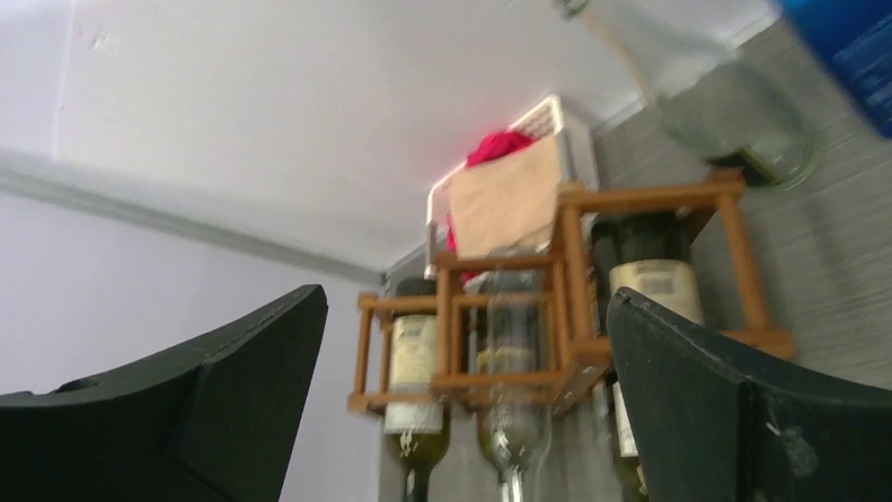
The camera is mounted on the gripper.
Viewed upside down, would the wine bottle at <638, 241> look lower in the photo than the square blue bottle at <858, 14>? -> no
Would a coin placed midway between the square blue bottle at <858, 14> and the wine bottle at <638, 241> be on the right of the wine bottle at <638, 241> in the photo? -> yes
Which way must the camera pan, right or left, for the wine bottle at <638, 241> to arrive at the middle of the frame? -> right
